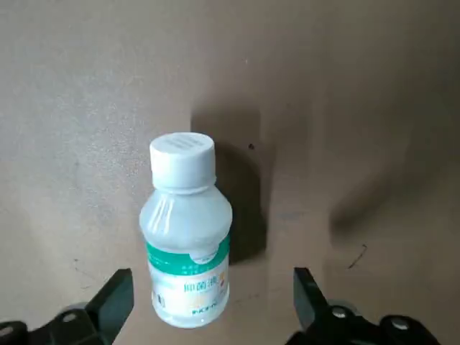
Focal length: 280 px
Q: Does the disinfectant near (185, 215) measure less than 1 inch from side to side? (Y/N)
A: N
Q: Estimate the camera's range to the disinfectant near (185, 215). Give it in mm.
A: Looks like 124 millimetres.
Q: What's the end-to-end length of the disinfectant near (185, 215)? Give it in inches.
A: Maybe 4.0 inches.
